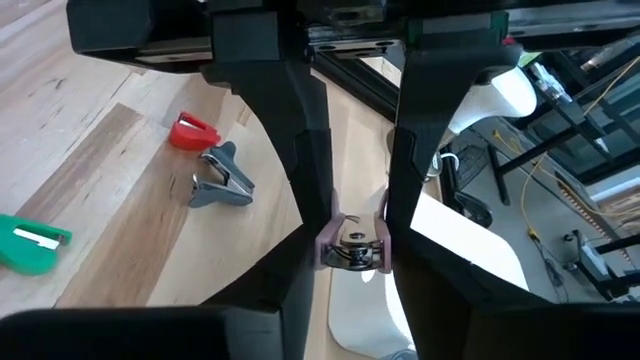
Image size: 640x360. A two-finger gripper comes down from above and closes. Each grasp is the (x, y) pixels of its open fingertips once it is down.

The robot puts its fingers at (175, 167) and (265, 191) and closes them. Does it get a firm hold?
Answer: Yes

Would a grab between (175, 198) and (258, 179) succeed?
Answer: Yes

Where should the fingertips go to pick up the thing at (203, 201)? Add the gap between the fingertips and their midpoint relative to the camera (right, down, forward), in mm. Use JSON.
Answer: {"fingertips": [[184, 155], [262, 206]], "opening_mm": 77, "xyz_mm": [-85, 1, 271]}

